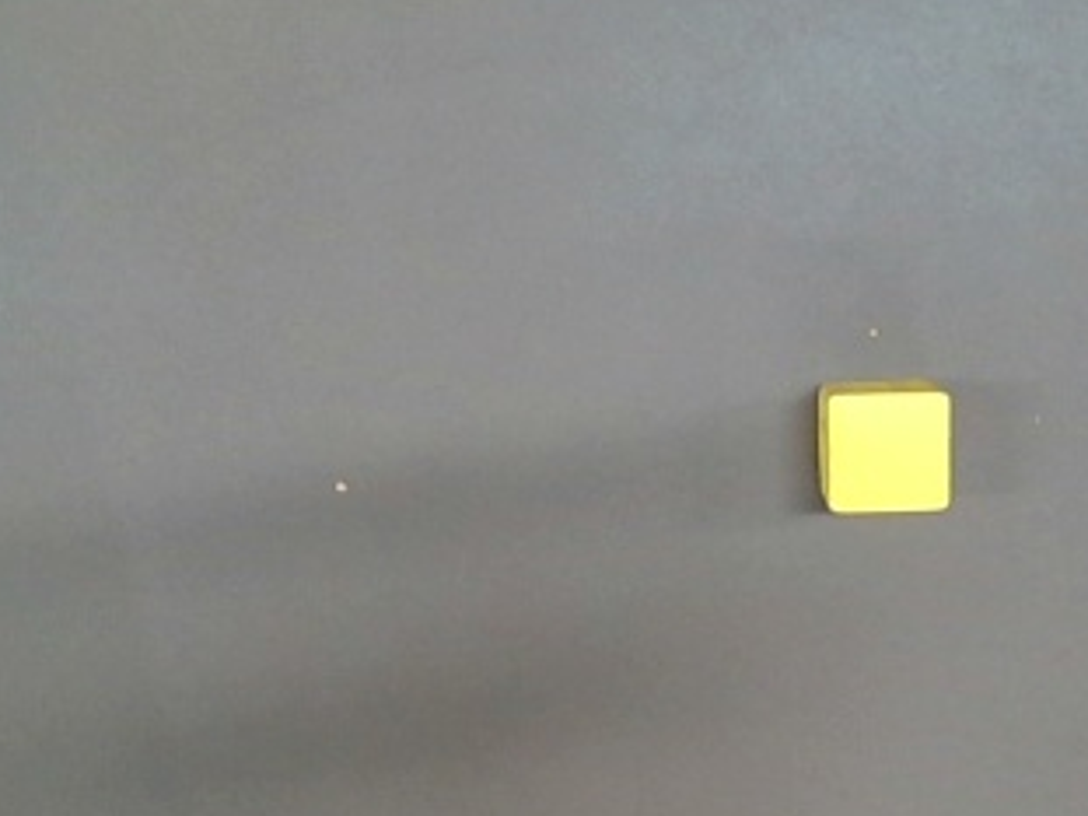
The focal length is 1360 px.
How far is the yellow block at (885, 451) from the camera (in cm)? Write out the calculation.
Real span ≈ 5.2 cm
Edges: (885, 383), (885, 513)
Span in pixels = 513 - 383 = 130 px
Distance from the camera = focal length × real span / span in pixels = 1360 × 5.2 / 130 = 54.4 cm
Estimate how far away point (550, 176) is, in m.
0.580
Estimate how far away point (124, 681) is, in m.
0.636
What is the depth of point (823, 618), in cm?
61.7
